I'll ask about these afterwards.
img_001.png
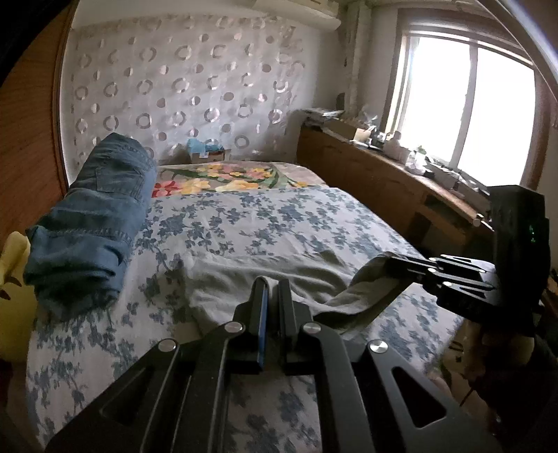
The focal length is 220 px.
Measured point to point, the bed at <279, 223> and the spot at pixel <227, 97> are 180.4 centimeters apart.
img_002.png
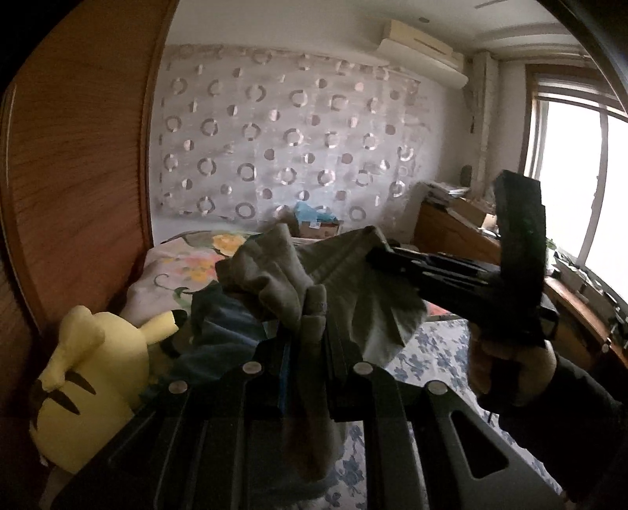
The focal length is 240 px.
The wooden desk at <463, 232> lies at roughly 158.3 centimeters from the camera.
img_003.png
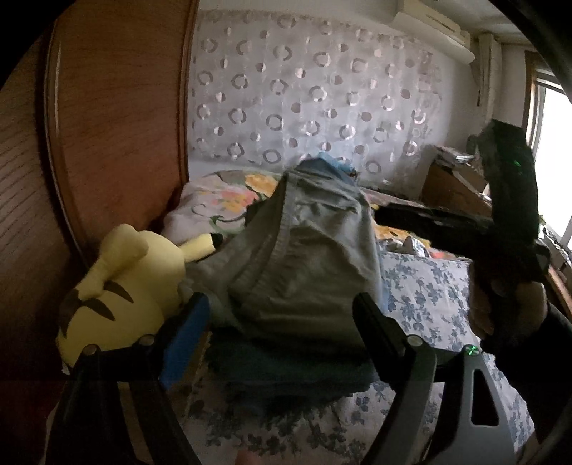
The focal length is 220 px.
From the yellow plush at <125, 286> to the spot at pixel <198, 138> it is 175.1 centimeters.
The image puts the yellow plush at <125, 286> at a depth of 32.5 centimeters.
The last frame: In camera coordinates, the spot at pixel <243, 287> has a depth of 17.1 centimeters.
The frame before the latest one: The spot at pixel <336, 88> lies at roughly 149.4 centimeters from the camera.
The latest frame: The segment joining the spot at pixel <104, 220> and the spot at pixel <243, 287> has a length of 57.9 centimeters.
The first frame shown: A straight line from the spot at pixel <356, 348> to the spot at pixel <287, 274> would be 20.3 centimeters long.
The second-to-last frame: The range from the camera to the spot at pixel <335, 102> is 154.7 centimeters.
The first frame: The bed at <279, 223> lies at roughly 39.2 centimeters from the camera.
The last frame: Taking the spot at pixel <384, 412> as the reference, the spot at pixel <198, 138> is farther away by 154.0 centimeters.
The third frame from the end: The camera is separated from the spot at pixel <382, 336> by 22.6 centimeters.
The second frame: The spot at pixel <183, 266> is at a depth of 79.5 centimeters.
